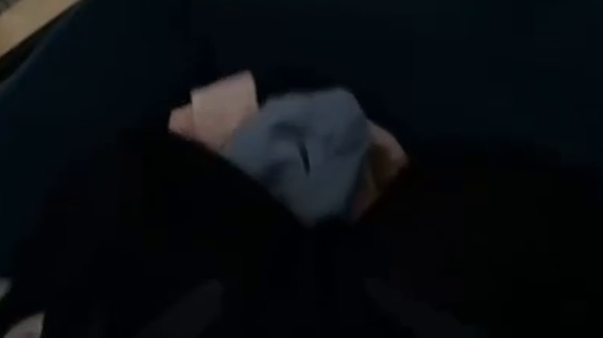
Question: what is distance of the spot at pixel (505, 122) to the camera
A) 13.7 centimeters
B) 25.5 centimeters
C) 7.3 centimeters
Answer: B

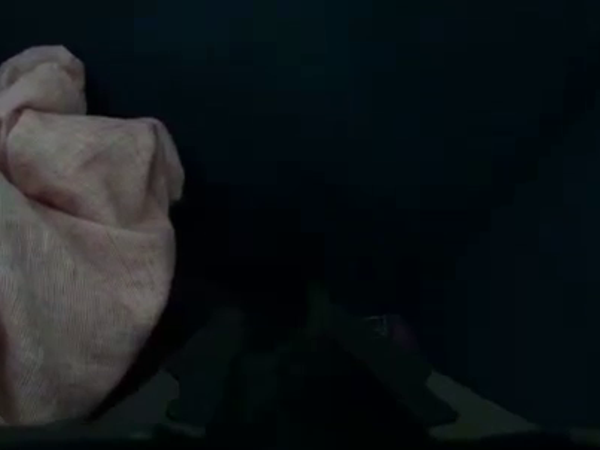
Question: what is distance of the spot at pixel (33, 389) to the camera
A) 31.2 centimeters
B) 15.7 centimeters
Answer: B

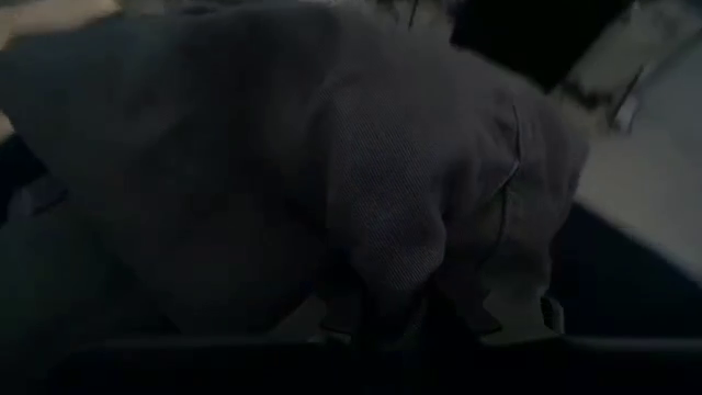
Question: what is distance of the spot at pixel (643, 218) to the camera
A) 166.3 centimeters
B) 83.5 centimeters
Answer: A

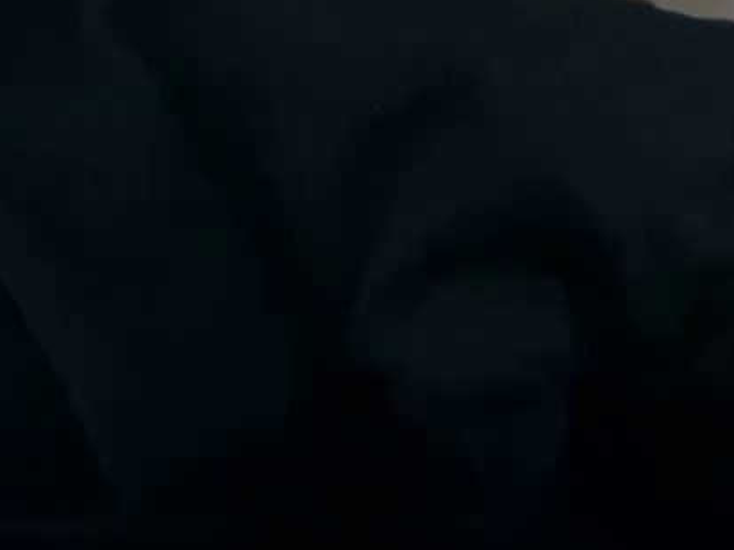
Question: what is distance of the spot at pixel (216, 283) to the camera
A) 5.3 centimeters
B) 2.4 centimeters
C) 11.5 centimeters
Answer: C

